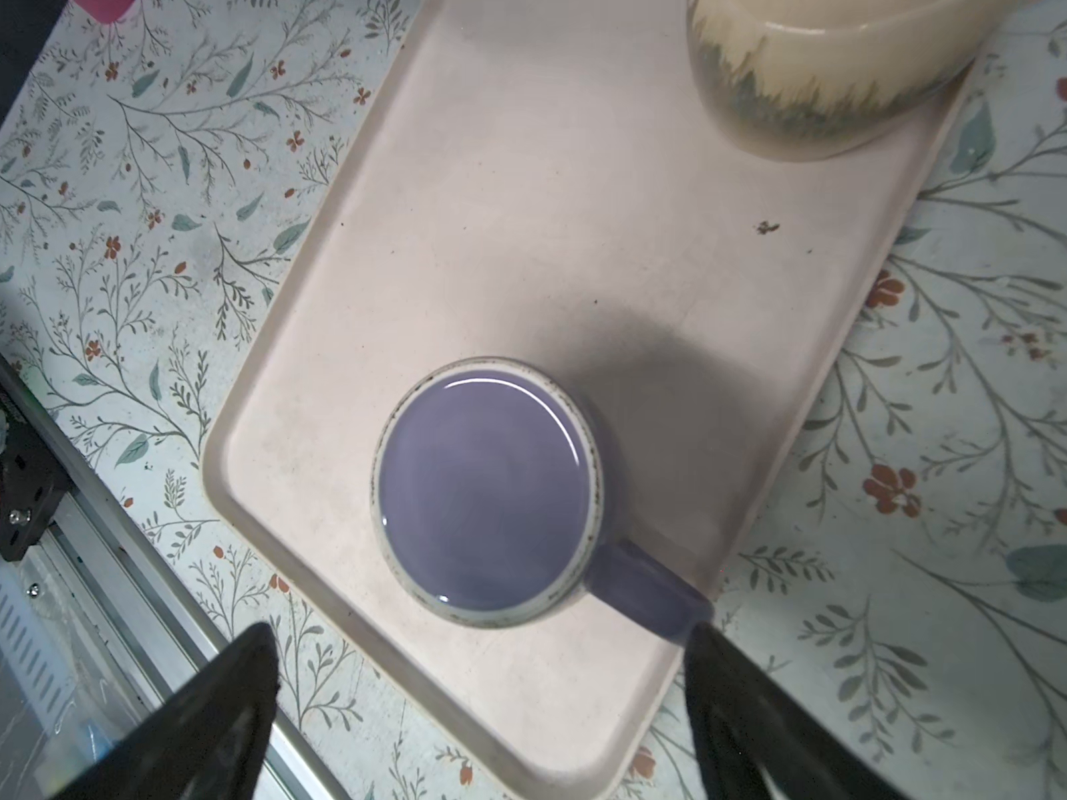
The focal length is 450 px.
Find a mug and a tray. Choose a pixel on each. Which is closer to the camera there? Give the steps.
Mug: at (498, 505), depth ≈ 12.9 cm
Tray: at (546, 207), depth ≈ 23.1 cm
Depths: 12.9 < 23.1
Closer to the camera: mug
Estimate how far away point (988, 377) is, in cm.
16.5
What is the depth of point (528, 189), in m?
0.24
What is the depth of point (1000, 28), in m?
0.18
